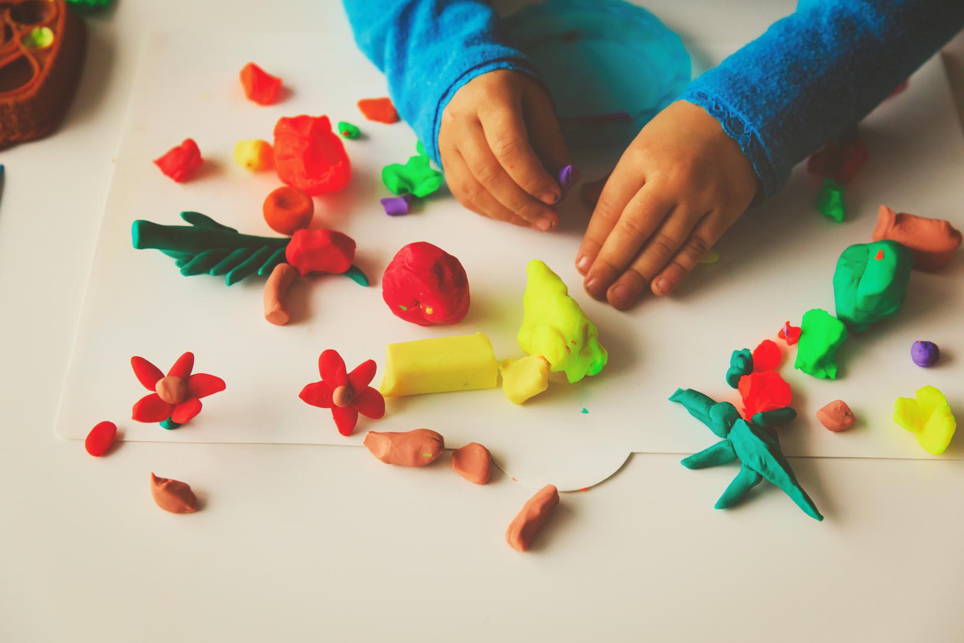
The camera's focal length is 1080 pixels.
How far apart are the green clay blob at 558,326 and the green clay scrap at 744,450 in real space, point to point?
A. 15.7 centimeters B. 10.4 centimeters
B.

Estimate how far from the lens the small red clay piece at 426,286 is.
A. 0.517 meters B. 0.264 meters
A.

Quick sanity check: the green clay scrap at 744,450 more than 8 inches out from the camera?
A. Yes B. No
A.

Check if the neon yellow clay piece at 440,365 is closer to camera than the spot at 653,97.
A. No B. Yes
B.

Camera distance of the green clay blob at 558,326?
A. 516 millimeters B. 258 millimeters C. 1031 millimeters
A.

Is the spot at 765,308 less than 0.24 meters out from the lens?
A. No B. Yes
A.

